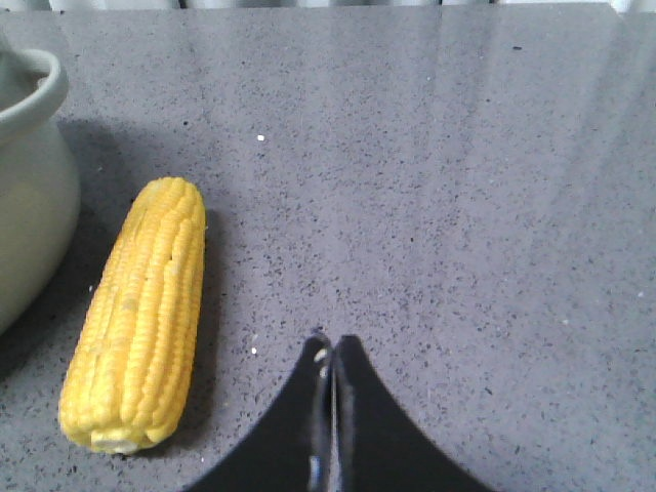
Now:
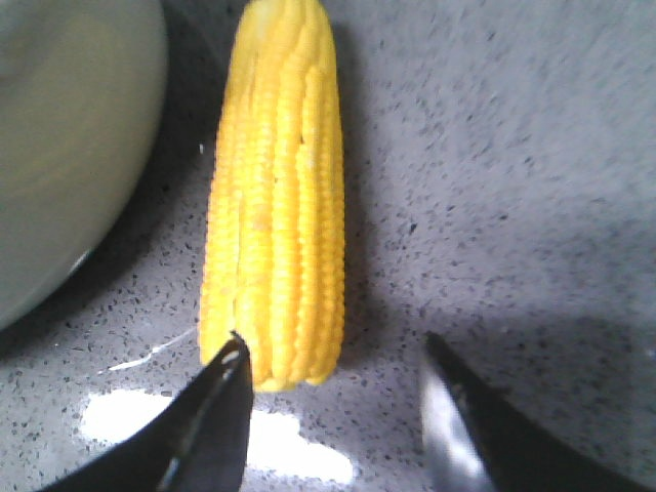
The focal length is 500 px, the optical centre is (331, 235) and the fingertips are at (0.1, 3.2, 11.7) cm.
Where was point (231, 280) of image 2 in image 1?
[97, 344]
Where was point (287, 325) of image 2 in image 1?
[139, 373]
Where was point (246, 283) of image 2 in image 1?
[110, 345]
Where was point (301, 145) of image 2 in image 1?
[170, 260]
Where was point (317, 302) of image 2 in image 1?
[166, 363]
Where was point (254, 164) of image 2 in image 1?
[132, 269]
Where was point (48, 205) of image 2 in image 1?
out of view
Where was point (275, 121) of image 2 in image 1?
[152, 245]
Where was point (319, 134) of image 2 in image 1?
[185, 257]
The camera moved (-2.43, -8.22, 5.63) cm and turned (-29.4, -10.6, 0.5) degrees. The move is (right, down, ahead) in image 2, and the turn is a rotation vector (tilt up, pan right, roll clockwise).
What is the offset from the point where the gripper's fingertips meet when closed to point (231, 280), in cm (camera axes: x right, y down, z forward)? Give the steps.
Same point in image 1: (97, 344)
Lens distortion: small
With the camera's turn undone = (97, 344) rotated by (29.4, 10.6, -0.5) degrees = (200, 83)
Parallax in y = 83 - 280 = -197 px
Pixels from centre = 83 - 235 = -152 px
Depth = (focal length * move down - pixels from centre * move ahead) / parallax = (500 * (-8.22) - (-152) * 5.63) / (-197) = (-4110 - (-855.76)) / (-197) = -3254.24 / (-197) = 16.5 cm
Right of the camera = (x - centre x) * depth / focal length = (231 - 331) * 16.5 / 500 = -3.3 cm
Down from the camera = (y - centre y) * depth / focal length = (280 - 235) * 16.5 / 500 = 1.5 cm
From the fingertips = (right, down, depth) - fingertips = (-3.3, 1.5, 16.5) - (0.1, 3.2, 11.7) = (-3.4, -1.7, 4.8) cm
Between the fingers? no
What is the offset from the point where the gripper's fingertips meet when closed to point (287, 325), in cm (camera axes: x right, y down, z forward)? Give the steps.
Same point in image 1: (139, 373)
Lens distortion: small
With the camera's turn undone = (139, 373) rotated by (29.4, 10.6, -0.5) degrees = (242, 111)
Parallax in y = 111 - 325 = -214 px
Pixels from centre = 111 - 235 = -124 px
Depth = (focal length * move down - pixels from centre * move ahead) / parallax = (500 * (-8.22) - (-124) * 5.63) / (-214) = (-4110 - (-698.12)) / (-214) = -3411.88 / (-214) = 15.9 cm
Right of the camera = (x - centre x) * depth / focal length = (287 - 331) * 15.9 / 500 = -1.4 cm
Down from the camera = (y - centre y) * depth / focal length = (325 - 235) * 15.9 / 500 = 2.9 cm
From the fingertips = (right, down, depth) - fingertips = (-1.4, 2.9, 15.9) - (0.1, 3.2, 11.7) = (-1.5, -0.3, 4.2) cm
Between the fingers? no
